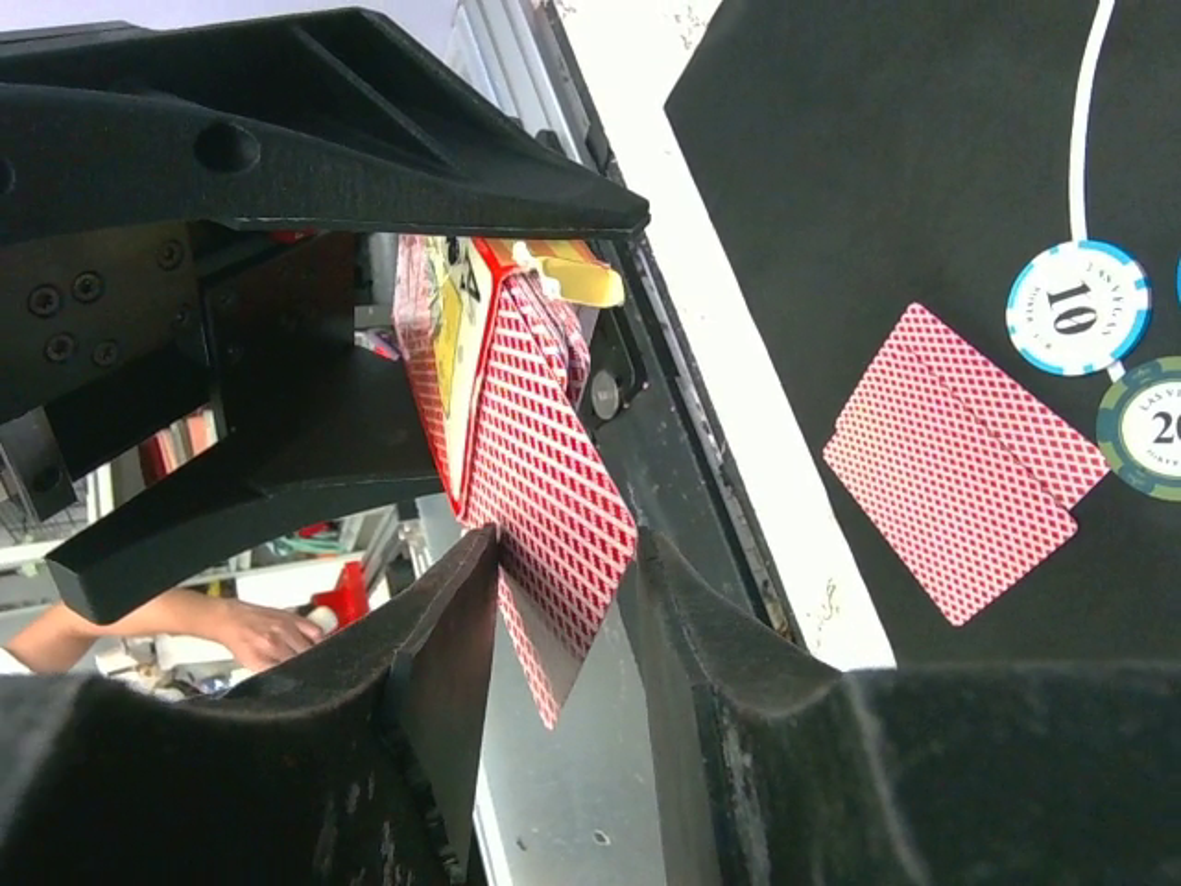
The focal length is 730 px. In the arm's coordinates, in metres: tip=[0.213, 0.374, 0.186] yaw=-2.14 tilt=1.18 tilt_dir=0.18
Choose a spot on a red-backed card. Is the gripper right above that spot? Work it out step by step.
Red-backed card: at (966, 515)
Where the gripper would land: (1025, 468)
Offset right in the image ≈ -0.021 m
Offset up in the image ≈ -0.019 m
Image right, in the arm's axes = (cos(yaw), sin(yaw)) = (cos(-2.14), sin(-2.14)) = (-0.539, -0.842)
Image up, in the arm's axes = (-sin(yaw), cos(yaw)) = (0.842, -0.539)
Move = offset right × image right + offset up × image up = -0.021 × (-0.539, -0.842) + (-0.019) × (0.842, -0.539) = (-0.005, 0.028) m
Target = tip + move = (0.213, 0.374) + (-0.005, 0.028) = (0.208, 0.402) m
Length of the move = √((-0.005)² + 0.028²) = 0.028 m
Lined up (within 0.02 m)? 0.028 ≥ 0.02, so no
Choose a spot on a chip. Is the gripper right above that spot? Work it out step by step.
Chip: at (1080, 299)
Where the gripper would land: (1025, 468)
Offset right in the image ≈ 0.015 m
Offset up in the image ≈ 0.054 m
Image right, in the arm's axes = (cos(yaw), sin(yaw)) = (cos(-2.14), sin(-2.14)) = (-0.539, -0.842)
Image up, in the arm's axes = (-sin(yaw), cos(yaw)) = (0.842, -0.539)
Move = offset right × image right + offset up × image up = 0.015 × (-0.539, -0.842) + 0.054 × (0.842, -0.539) = (0.037, -0.042) m
Target = tip + move = (0.213, 0.374) + (0.037, -0.042) = (0.250, 0.332) m
Length of the move = √(0.037² + (-0.042)²) = 0.056 m
Lined up (within 0.02 m)? 0.056 ≥ 0.02, so no
